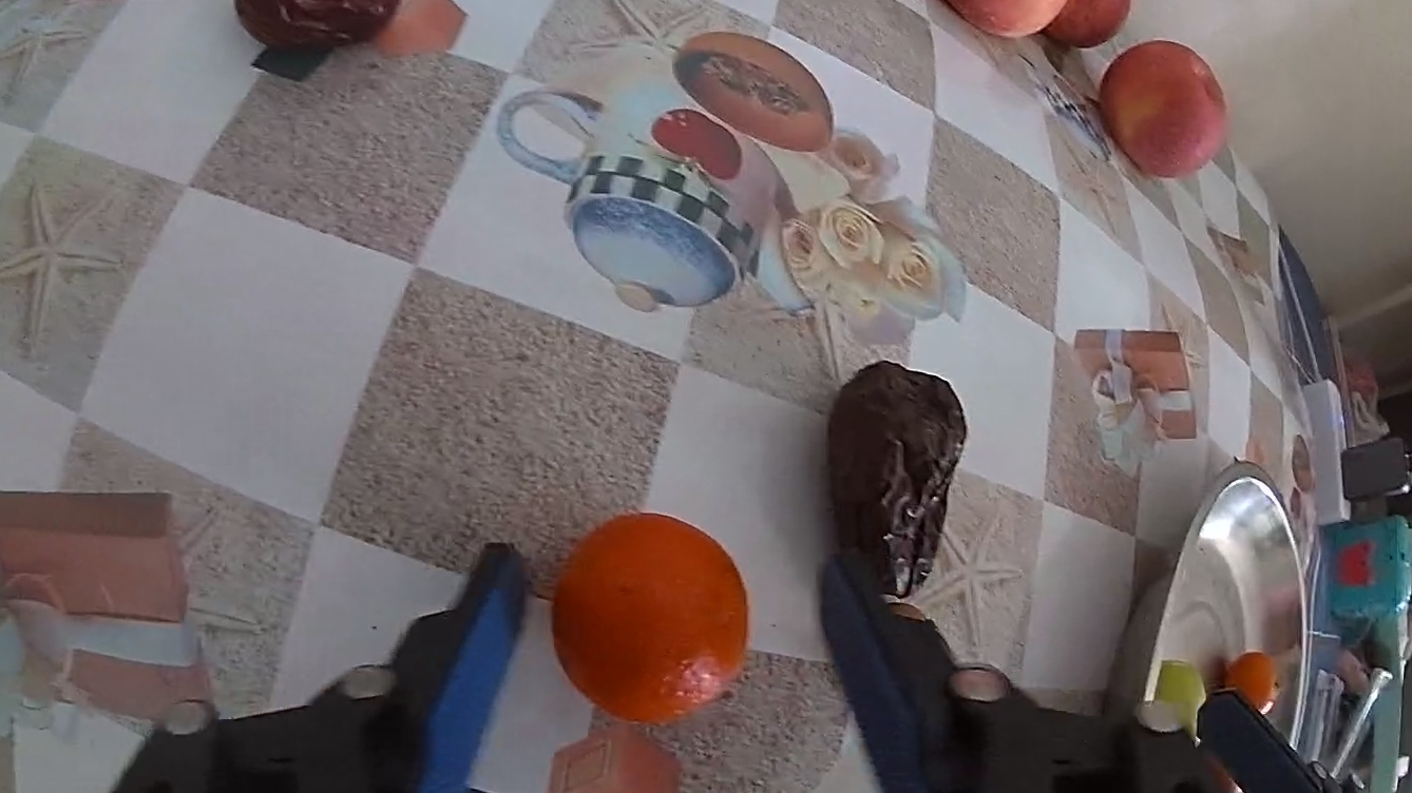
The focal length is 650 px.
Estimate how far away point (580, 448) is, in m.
0.14
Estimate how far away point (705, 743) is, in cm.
13.1
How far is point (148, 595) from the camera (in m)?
0.10
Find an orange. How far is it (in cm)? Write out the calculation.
Location: (652, 602)
Edges: (553, 618), (747, 618)
Size in the image = 747 - 553 = 194 px
Actual size ≈ 3.4 cm
Depth = focal length × actual size / size in the image = 650 × 3.4 / 194 = 11.4 cm
